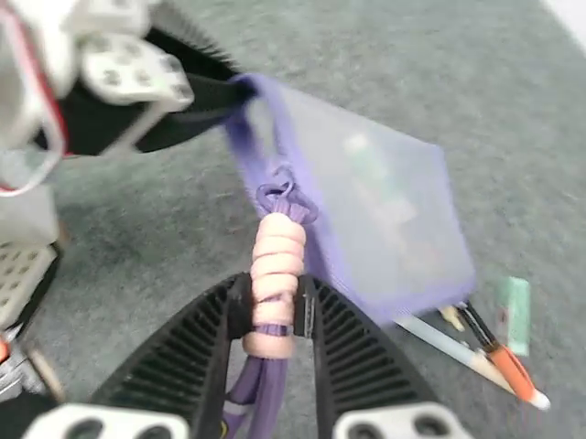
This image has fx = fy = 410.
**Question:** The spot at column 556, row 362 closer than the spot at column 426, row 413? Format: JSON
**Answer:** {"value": false}

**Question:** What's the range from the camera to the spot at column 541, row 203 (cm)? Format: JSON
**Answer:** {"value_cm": 36.9}

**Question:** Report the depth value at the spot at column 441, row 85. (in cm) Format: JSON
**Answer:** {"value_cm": 38.3}

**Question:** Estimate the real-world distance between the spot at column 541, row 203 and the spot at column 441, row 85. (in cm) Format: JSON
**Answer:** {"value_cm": 13.9}

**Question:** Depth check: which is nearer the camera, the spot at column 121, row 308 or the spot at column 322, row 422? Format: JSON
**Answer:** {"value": "spot at column 322, row 422"}

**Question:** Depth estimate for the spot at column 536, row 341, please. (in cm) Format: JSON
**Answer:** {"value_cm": 33.3}

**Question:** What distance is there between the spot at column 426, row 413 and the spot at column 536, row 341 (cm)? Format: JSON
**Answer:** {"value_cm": 31.2}

